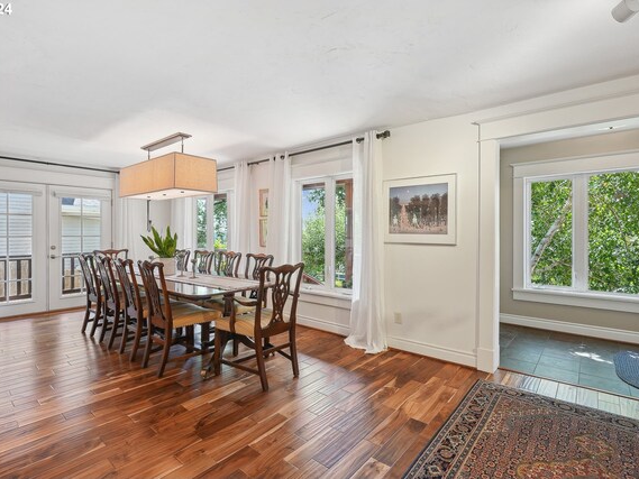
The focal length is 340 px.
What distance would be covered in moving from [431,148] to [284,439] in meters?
2.92

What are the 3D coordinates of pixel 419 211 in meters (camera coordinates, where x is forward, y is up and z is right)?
(3.60, 0.29, 1.05)

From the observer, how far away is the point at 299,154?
4676mm

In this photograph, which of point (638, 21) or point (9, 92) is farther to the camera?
point (9, 92)

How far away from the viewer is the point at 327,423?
2305mm

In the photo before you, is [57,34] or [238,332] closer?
[57,34]

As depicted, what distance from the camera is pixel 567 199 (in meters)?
4.40

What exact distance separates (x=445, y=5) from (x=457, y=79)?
92 centimetres

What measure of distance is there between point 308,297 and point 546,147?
365 centimetres

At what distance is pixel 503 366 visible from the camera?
328 cm

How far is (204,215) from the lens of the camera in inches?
247

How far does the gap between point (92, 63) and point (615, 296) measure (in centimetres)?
558

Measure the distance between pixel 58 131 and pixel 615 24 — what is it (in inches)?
198

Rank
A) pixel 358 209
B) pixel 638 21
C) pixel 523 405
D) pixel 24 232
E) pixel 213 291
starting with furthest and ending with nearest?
1. pixel 24 232
2. pixel 358 209
3. pixel 213 291
4. pixel 523 405
5. pixel 638 21

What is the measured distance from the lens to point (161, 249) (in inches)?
149

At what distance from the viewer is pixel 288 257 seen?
15.5ft

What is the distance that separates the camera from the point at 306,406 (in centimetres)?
253

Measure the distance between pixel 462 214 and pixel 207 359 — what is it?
2881mm

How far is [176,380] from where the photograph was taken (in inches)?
116

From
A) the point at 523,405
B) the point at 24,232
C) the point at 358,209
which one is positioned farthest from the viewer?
the point at 24,232

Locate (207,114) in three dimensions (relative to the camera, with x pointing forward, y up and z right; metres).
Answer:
(3.37, 1.22, -1.10)

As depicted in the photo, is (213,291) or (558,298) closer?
(213,291)

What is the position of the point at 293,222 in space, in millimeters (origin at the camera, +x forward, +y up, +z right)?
(4801, 235, -360)
